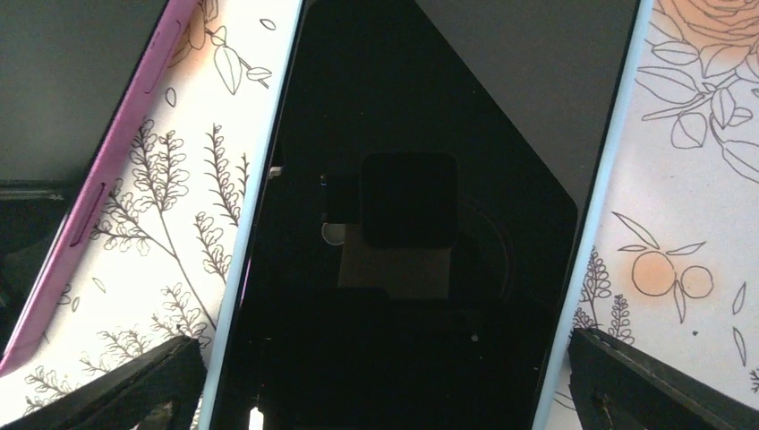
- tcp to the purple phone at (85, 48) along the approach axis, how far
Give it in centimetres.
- 2.3 cm
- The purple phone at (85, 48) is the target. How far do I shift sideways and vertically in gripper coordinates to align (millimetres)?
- left 71 mm, then up 69 mm
